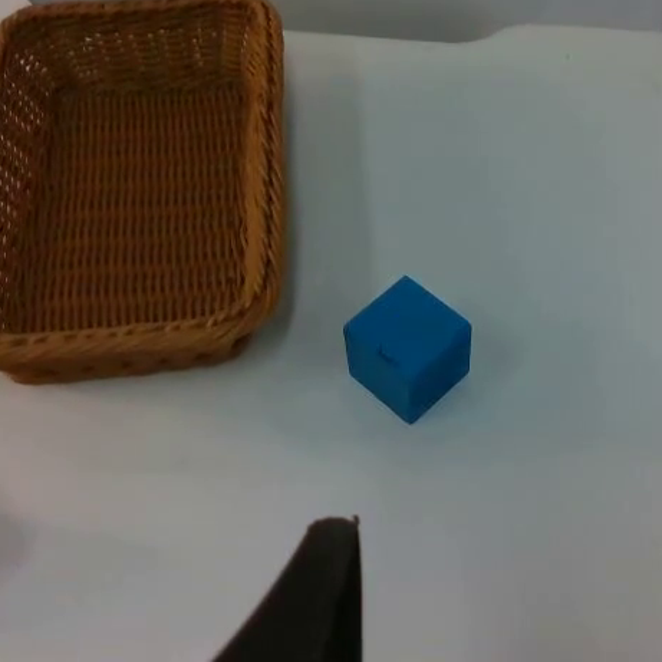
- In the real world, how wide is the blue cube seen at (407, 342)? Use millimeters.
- 67 mm
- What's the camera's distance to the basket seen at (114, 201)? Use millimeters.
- 573 mm
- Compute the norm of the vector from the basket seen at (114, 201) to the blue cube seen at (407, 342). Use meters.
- 0.241 m
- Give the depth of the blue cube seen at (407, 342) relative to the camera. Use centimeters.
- 45.6 cm
